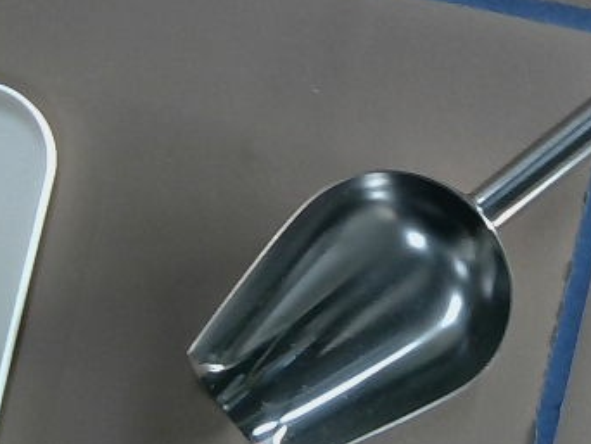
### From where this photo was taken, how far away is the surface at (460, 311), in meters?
Estimated at 0.326m.

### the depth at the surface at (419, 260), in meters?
Close to 0.325m.

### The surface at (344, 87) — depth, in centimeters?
Its depth is about 36.0cm.

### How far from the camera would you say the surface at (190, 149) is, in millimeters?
It's roughly 369mm from the lens.

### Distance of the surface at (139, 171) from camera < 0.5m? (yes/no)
yes

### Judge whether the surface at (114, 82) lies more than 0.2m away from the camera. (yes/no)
yes

